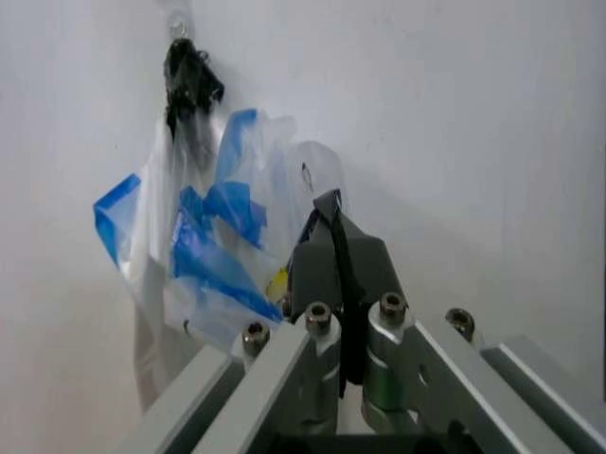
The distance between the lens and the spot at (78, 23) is 419mm.
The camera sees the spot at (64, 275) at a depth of 485mm.
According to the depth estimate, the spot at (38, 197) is 467mm from the camera.
